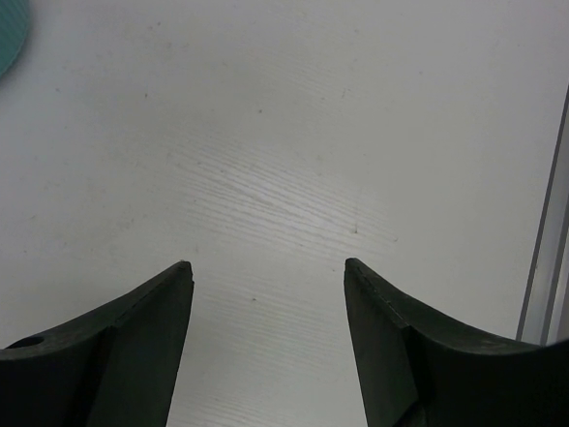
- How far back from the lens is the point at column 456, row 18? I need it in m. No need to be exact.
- Approx. 0.36 m.
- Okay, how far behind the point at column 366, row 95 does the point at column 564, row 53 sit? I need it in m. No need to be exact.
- Approx. 0.06 m.
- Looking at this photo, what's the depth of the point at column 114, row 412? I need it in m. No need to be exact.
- Approx. 0.08 m.
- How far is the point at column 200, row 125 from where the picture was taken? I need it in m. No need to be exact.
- Approx. 0.29 m.
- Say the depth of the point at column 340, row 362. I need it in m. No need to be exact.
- Approx. 0.30 m.
